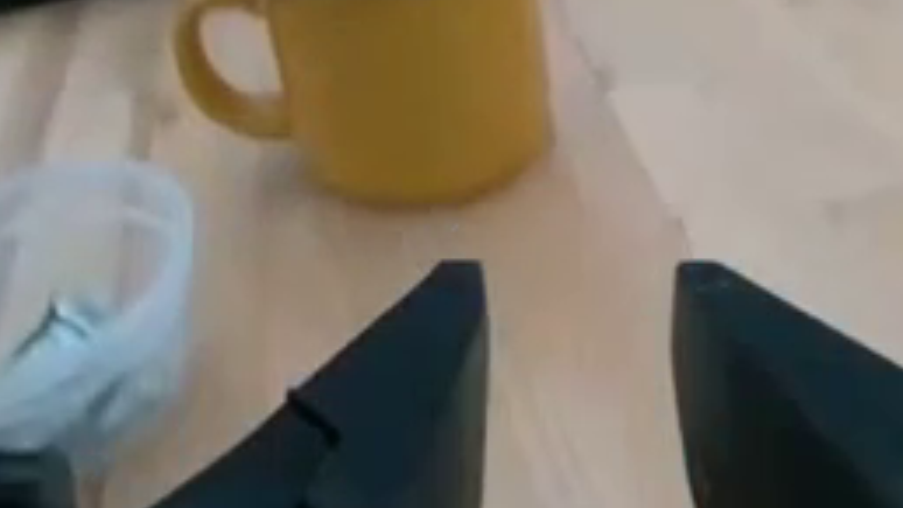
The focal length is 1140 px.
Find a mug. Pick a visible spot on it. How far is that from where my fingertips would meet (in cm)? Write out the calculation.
Where the fingertips would meet: pixel (576, 312), depth ≈ 10.9 cm
Mug: pixel (425, 120), depth ≈ 38.7 cm
Forward = object depth − fingertip depth = 38.7 − 10.9 = 27.8 cm
Right of the fingertips ≈ -2.4 cm
Down from the fingertips ≈ -1.8 cm
Distance = √(forward² + right² + down²) = √(27.8² + (-2.4)² + (-1.8)²) = 28.0 cm
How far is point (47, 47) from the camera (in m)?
0.58
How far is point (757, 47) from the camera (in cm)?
46.9
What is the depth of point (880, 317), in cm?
32.9
